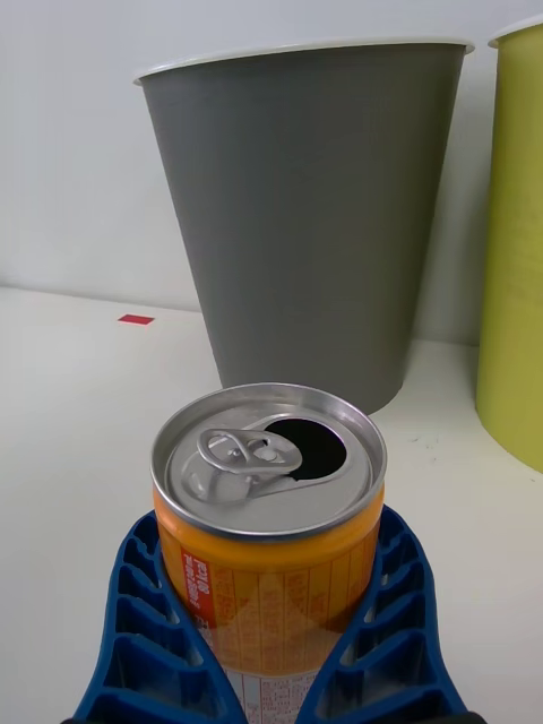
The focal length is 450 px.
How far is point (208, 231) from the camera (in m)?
0.271
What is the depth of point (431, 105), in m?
0.231
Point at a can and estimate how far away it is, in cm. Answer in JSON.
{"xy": [272, 526], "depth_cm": 8.7}
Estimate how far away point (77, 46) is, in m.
0.446
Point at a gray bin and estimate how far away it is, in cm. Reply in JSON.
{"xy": [304, 217], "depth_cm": 24.4}
